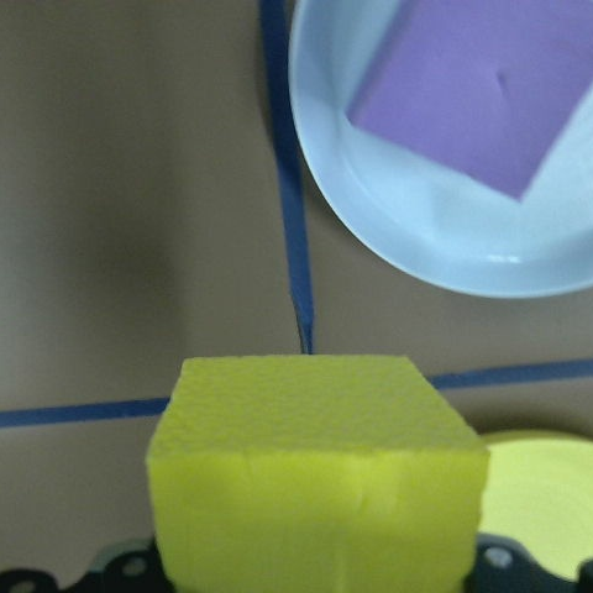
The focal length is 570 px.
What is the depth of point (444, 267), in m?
0.265
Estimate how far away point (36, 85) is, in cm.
24.9
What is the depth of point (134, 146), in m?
0.256
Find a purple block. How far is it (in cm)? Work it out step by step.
Position in the image: (473, 83)
Edges: (393, 24), (572, 111)
Size in the image = √((572 - 393)² + (111 - 24)²) = 199 px
Real size ≈ 8.3 cm
Depth = focal length · real size / size in the image = 570 · 8.3 / 199 = 23.8 cm
